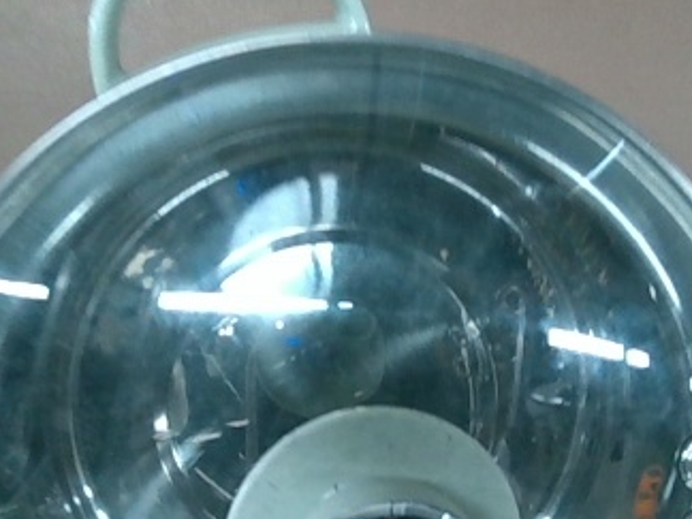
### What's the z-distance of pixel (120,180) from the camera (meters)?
0.196

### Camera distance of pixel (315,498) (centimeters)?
16.6

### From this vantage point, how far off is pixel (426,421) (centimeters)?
17.8

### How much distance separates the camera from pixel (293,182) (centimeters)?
20.6

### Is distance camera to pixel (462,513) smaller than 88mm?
no

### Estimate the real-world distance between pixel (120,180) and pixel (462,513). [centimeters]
10.8

